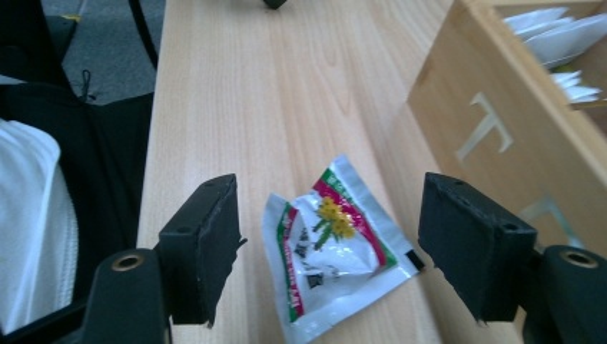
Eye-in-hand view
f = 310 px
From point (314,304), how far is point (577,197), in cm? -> Going straight from point (314,304) to point (577,197) covers 10.6 cm.
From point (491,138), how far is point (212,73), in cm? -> Going straight from point (491,138) to point (212,73) covers 17.9 cm.
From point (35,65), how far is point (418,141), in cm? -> Going straight from point (35,65) to point (418,141) covers 41.9 cm.
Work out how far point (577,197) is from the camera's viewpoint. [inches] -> From the lens, point (577,197) is about 4.3 in away.
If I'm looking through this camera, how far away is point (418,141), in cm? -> Point (418,141) sits 20.0 cm from the camera.
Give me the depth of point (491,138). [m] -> From where the picture was taken, point (491,138) is about 0.146 m away.
